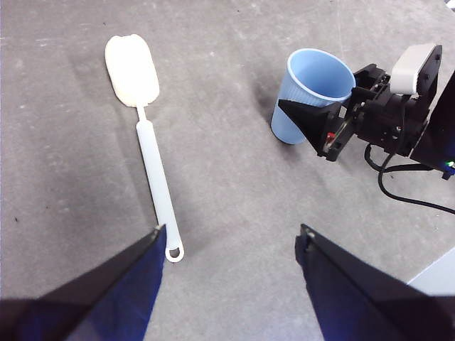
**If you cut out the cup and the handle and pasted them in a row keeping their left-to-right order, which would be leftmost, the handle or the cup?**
the handle

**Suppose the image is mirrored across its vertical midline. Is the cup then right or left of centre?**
left

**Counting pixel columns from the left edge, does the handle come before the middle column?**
yes

